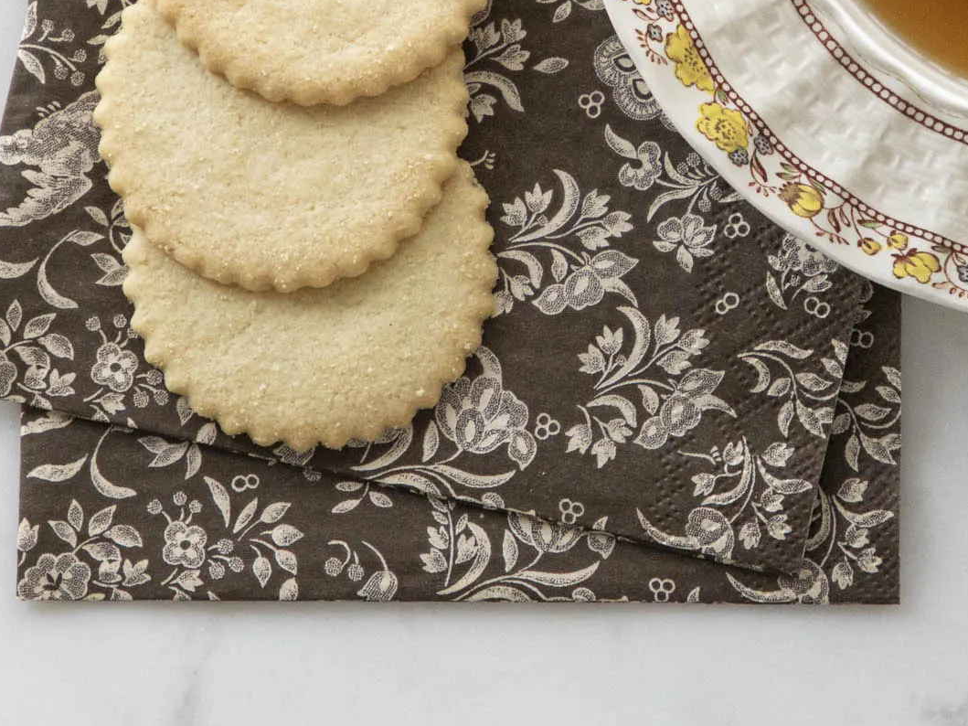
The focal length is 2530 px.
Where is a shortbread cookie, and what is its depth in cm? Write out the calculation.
Position in the image: (324, 335)
Edges: (152, 364), (492, 298)
Size in pixels = √((492 − 152)² + (364 − 298)²) = 346 px
True size ≈ 5.6 cm
Depth = focal length × true size / size in pixels = 2530 × 5.6 / 346 = 40.9 cm
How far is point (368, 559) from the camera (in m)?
0.415
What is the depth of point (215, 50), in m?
0.405
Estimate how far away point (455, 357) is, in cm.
41.2
